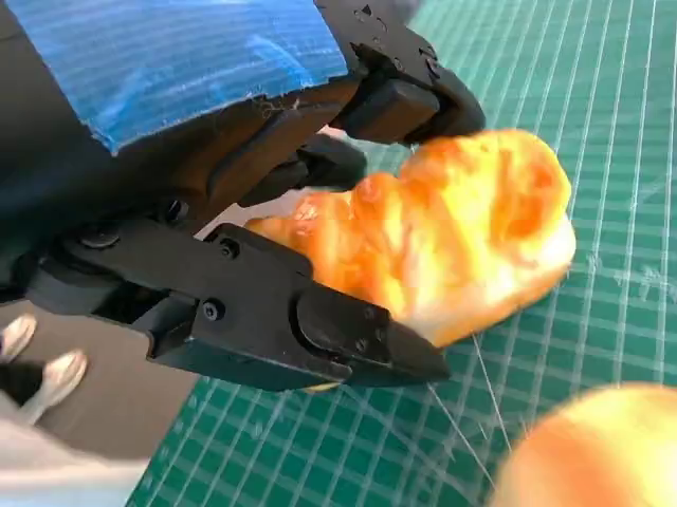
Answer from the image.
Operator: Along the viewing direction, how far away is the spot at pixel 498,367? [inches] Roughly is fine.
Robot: It's roughly 5 inches from the lens.
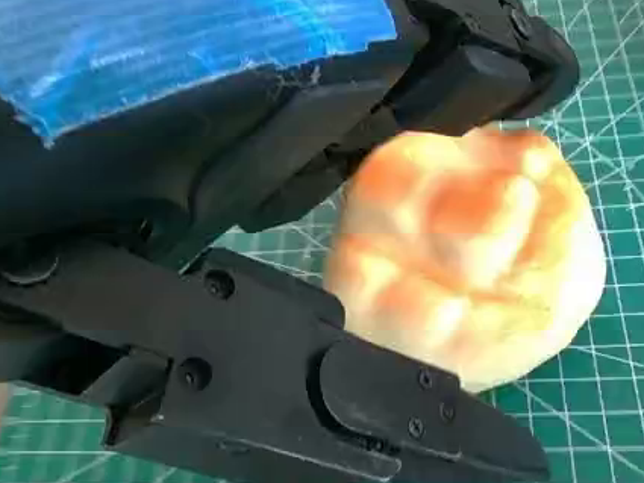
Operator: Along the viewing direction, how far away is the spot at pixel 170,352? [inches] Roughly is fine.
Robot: It's roughly 3 inches from the lens.
